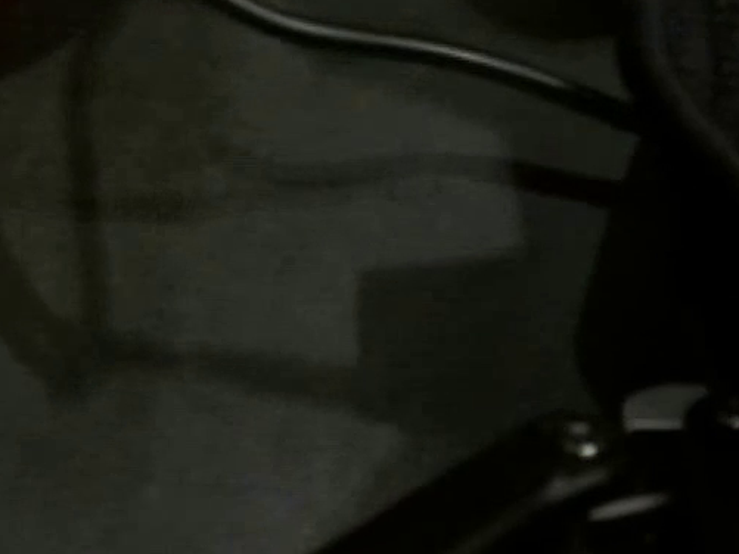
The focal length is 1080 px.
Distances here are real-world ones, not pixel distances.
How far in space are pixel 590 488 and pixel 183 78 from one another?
0.151 meters

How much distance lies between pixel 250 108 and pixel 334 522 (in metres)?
0.086

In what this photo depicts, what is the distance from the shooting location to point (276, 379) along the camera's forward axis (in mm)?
225

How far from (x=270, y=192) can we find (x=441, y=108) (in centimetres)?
3.9

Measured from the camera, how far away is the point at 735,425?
121 mm

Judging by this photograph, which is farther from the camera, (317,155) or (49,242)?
(49,242)

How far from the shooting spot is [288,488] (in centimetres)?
22.3

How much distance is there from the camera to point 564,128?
206 mm

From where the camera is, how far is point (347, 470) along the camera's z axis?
219 mm

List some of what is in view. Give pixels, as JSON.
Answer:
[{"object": "black cable", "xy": [357, 37]}]

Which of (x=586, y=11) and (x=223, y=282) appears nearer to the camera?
(x=586, y=11)

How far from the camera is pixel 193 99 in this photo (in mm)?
233

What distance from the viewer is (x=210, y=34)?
232mm

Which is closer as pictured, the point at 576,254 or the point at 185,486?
the point at 576,254

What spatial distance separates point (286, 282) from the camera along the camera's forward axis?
8.86 inches

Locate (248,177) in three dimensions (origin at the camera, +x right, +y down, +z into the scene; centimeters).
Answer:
(-2.4, -2.0, 22.9)

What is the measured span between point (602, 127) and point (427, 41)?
3.8 centimetres

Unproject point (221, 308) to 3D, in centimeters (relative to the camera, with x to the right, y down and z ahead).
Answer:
(-2.9, 0.6, 23.0)
